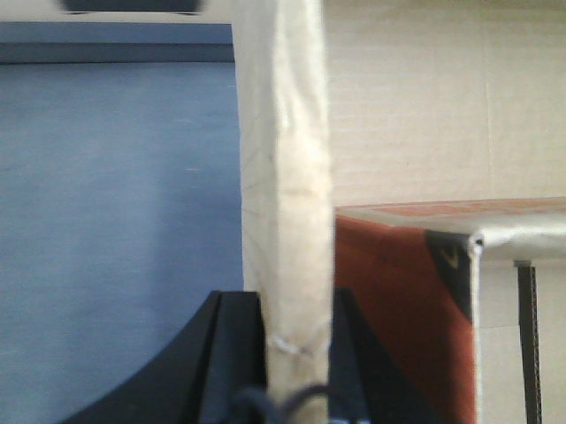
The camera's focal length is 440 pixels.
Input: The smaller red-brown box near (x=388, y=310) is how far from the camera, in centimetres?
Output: 13.8 centimetres.
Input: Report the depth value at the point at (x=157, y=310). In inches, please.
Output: 20.9 inches.
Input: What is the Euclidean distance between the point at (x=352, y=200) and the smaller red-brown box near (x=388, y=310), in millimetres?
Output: 136 millimetres.
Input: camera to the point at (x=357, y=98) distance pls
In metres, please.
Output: 0.271 metres.
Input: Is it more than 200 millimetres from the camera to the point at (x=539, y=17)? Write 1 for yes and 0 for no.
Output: 1
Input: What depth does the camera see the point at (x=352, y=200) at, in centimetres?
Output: 26.9 centimetres.
